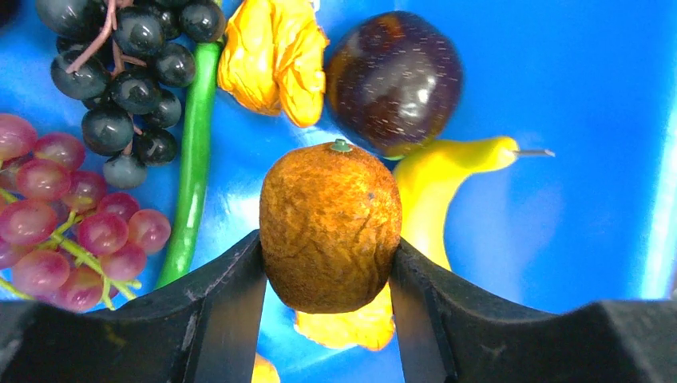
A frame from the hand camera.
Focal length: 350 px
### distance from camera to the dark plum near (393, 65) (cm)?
13.7

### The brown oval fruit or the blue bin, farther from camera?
blue bin

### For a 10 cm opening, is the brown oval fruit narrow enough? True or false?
true

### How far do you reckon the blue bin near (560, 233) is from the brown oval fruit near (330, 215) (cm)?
10.4

